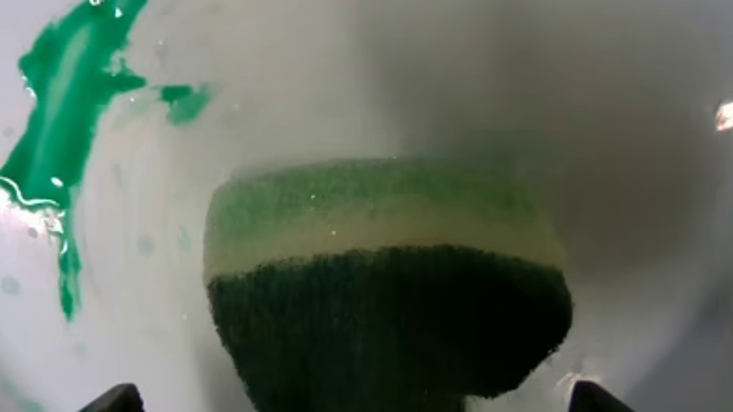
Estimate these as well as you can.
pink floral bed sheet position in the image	no pink floral bed sheet in this image
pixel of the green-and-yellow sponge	<387, 295>
